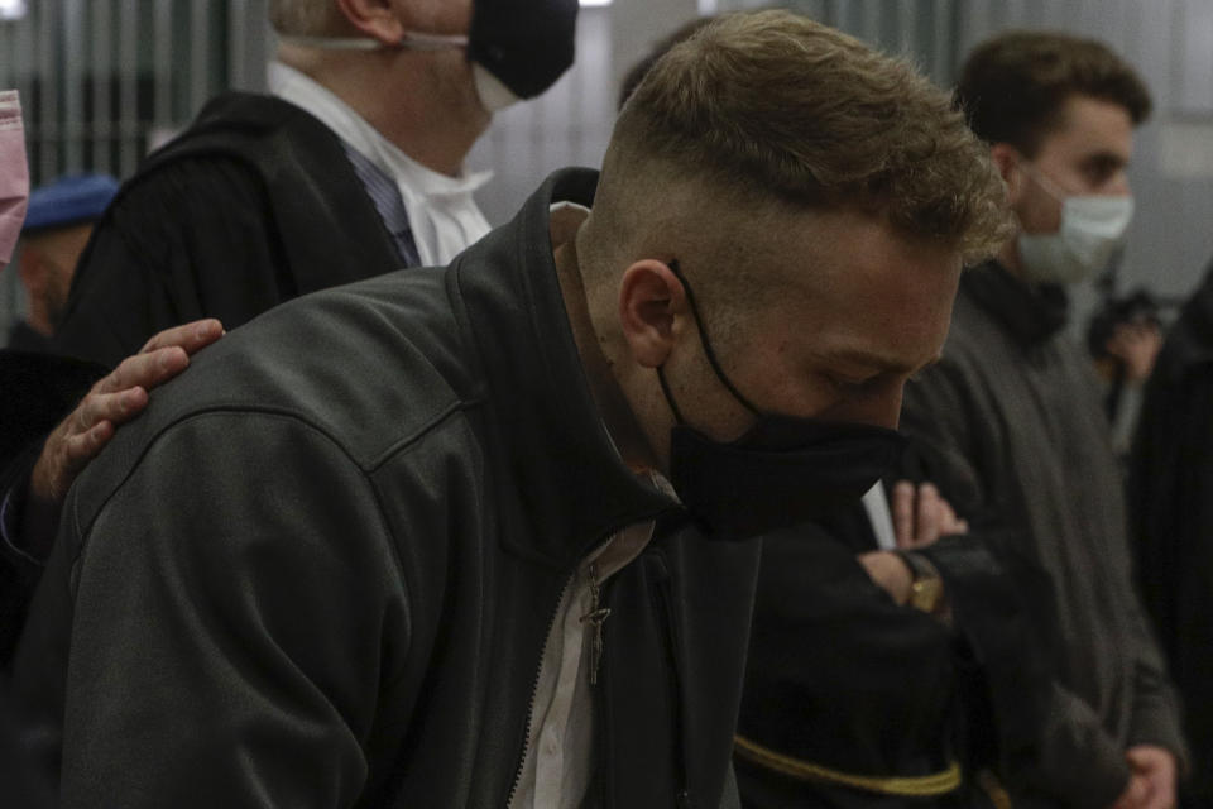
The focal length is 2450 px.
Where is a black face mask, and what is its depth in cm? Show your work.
Position in the image: (771, 464)
Edges: (670, 449), (880, 477)
Apparent span = sqrt((880 - 670)^2 + (477 - 449)^2) = 212 px
Real span ≈ 12.5 cm
Distance = focal length * real span / apparent span = 2450 * 12.5 / 212 = 144.5 cm
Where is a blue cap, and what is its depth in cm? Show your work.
Position in the image: (70, 201)
Edges: (25, 218), (116, 185)
Apparent span = sqrt((116 - 25)^2 + (218 - 185)^2) = 97 px
Real span ≈ 11.1 cm
Distance = focal length * real span / apparent span = 2450 * 11.1 / 97 = 280.4 cm
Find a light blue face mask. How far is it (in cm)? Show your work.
Position in the image: (1075, 235)
Edges: (1025, 273), (1130, 196)
Apparent span = sqrt((1130 - 1025)^2 + (273 - 196)^2) = 130 px
Real span ≈ 12.5 cm
Distance = focal length * real span / apparent span = 2450 * 12.5 / 130 = 235.6 cm
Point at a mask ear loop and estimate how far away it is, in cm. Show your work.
Position in the image: (709, 344)
Edges: (670, 262), (754, 415)
Apparent span = sqrt((754 - 670)^2 + (415 - 262)^2) = 175 px
Real span ≈ 10.2 cm
Distance = focal length * real span / apparent span = 2450 * 10.2 / 175 = 142.8 cm
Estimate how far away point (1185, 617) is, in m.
2.590
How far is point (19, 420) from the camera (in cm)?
150.7
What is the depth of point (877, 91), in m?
1.409
